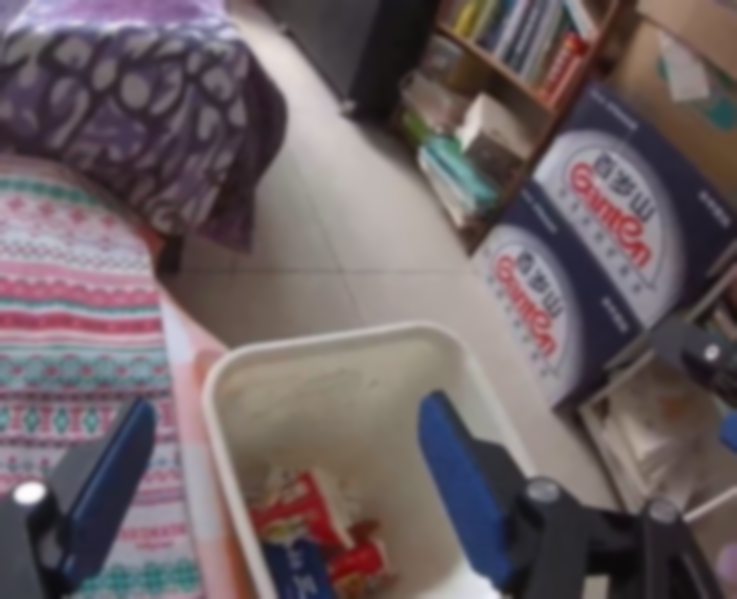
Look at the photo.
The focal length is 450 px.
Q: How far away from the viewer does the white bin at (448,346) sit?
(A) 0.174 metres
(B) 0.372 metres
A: (B)
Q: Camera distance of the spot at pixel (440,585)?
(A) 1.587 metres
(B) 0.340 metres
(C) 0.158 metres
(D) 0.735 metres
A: (B)
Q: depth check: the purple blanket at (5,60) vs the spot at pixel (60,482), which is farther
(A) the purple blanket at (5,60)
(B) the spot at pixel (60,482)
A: (A)
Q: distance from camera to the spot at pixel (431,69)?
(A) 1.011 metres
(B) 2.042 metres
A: (A)
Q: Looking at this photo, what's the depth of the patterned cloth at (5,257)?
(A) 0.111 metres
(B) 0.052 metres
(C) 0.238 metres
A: (C)
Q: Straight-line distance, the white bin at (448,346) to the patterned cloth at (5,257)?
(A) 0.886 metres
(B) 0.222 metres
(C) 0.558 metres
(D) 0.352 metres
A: (D)
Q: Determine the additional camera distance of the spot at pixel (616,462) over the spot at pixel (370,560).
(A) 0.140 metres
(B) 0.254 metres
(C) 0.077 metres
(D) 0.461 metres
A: (B)
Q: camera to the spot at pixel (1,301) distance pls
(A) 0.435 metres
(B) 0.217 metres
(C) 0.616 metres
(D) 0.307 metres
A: (B)
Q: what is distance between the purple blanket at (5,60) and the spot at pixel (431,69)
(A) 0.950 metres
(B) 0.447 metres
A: (A)
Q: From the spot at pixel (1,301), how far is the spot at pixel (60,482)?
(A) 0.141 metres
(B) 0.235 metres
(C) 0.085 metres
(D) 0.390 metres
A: (B)
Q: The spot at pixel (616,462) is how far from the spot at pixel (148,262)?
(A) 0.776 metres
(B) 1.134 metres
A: (A)
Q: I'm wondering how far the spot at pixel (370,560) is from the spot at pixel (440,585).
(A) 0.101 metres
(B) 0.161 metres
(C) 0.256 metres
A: (A)
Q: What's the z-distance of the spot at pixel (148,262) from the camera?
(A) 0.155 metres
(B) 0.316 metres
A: (B)
